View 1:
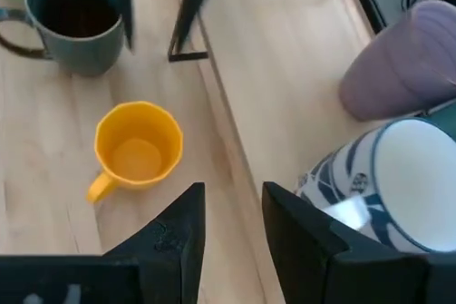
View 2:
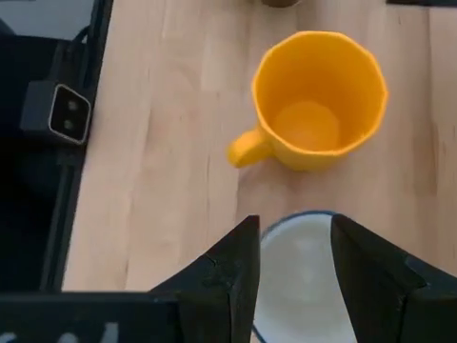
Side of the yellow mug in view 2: right.
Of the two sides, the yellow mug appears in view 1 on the left.
